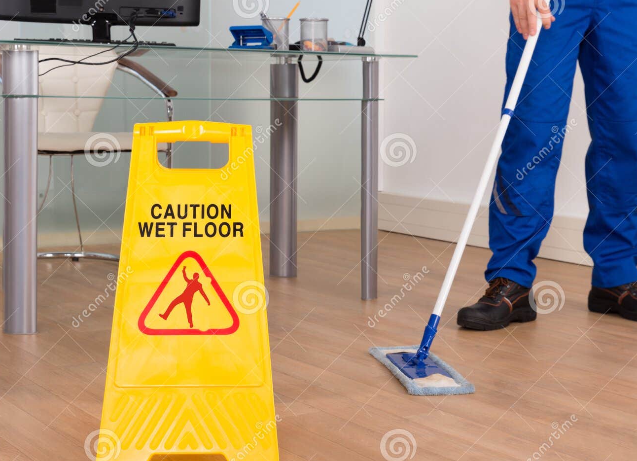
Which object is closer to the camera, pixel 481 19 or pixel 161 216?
pixel 161 216

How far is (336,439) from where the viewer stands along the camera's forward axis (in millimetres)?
1548

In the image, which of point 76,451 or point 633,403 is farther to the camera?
point 633,403

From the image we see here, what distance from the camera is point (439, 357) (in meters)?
2.07

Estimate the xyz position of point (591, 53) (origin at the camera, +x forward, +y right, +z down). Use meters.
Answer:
(2.46, 0.74, -0.48)

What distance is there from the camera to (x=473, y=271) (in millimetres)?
3292

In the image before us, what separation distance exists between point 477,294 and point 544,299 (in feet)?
0.69

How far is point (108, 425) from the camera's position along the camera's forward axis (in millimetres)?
1401

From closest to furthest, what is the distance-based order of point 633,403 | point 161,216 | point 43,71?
point 161,216 < point 633,403 < point 43,71

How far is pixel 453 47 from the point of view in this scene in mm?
4172

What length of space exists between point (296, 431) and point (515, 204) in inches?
43.8

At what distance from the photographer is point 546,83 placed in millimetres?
2367

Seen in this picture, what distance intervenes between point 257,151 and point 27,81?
2232 mm

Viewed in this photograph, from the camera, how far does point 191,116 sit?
13.4ft

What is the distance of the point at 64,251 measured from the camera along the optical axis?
12.2ft

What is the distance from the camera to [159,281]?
56.8 inches

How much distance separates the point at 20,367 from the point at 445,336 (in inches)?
40.1

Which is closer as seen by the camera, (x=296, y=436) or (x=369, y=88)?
(x=296, y=436)

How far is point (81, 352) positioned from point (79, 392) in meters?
0.33

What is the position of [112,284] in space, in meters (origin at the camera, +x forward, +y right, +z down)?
(3.02, -0.68, 0.18)

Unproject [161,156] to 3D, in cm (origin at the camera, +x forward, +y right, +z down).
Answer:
(340, -58, -28)

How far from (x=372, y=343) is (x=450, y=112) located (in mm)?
2181

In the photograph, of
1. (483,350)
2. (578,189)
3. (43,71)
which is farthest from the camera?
(578,189)
